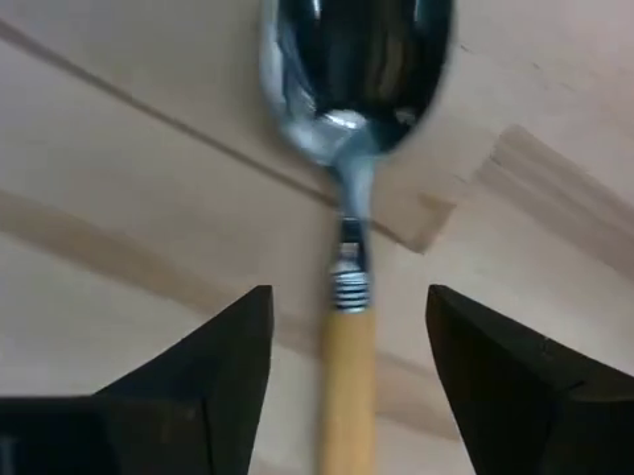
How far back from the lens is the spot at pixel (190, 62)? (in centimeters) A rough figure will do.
Around 10 cm
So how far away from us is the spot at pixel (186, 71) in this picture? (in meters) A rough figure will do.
Around 0.10 m
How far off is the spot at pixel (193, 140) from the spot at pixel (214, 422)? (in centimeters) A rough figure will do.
Around 7 cm
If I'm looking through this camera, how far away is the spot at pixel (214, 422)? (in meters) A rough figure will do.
Around 0.06 m
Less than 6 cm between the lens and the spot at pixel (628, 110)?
No
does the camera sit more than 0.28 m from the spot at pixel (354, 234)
No
